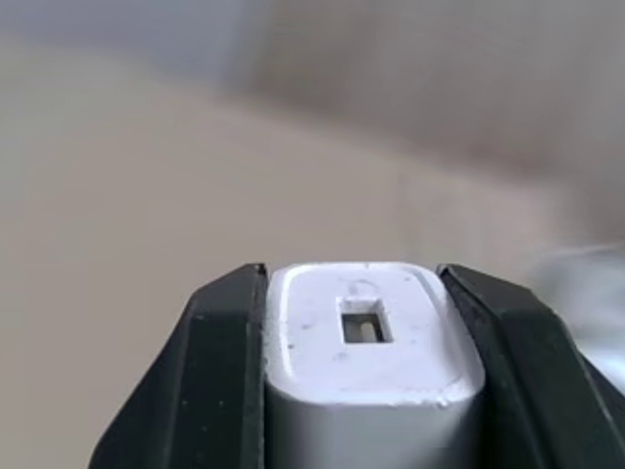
Estimate the distance from the camera to the white charger at (367, 423).
About 7 cm

Tell me how far into the scene the spot at pixel (482, 444) sits, measured from the camera.
About 7 cm

Tell me the distance from the viewpoint to the spot at pixel (43, 55).
About 82 cm

what depth is the spot at pixel (443, 367) at
About 8 cm

camera to the spot at pixel (189, 407) distance pls
About 7 cm

Check whether the distance from the camera to the spot at pixel (239, 132) is below 200 cm.
Yes

Of the spot at pixel (371, 274) and the spot at pixel (146, 70), which lies nearer to the camera?
The spot at pixel (371, 274)

